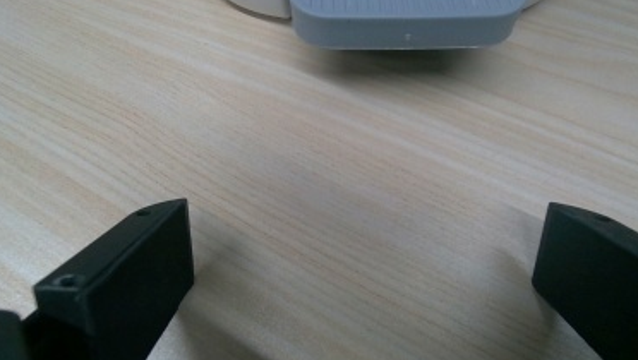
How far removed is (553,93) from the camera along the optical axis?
0.13 meters

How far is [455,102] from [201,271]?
0.10m

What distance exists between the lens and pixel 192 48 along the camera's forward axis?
141 mm

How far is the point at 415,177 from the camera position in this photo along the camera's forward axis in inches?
4.47

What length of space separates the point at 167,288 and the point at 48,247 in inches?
2.23

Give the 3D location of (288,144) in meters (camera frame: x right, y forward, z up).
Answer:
(-0.010, 0.120, 0.011)

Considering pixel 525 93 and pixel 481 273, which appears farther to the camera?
pixel 525 93

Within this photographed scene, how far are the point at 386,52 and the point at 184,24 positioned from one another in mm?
79

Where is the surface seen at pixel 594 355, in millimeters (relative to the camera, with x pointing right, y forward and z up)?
(68, 89, -43)

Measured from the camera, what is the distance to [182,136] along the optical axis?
0.400 ft

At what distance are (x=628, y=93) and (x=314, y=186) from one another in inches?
4.54

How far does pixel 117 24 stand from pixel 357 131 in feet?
0.34

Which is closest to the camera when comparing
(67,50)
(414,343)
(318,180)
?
(414,343)

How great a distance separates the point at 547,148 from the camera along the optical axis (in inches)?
4.65

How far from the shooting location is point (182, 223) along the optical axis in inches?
3.10

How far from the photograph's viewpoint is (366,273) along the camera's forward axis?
10.0 centimetres

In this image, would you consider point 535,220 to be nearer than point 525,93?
Yes

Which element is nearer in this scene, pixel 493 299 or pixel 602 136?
pixel 493 299

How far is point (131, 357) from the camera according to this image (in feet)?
0.20

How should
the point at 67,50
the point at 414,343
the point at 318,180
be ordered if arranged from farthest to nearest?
the point at 67,50, the point at 318,180, the point at 414,343

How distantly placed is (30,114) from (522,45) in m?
0.18

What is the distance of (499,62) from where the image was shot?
13.6 centimetres

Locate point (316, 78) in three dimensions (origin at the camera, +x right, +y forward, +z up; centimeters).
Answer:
(-0.1, 13.3, 3.6)
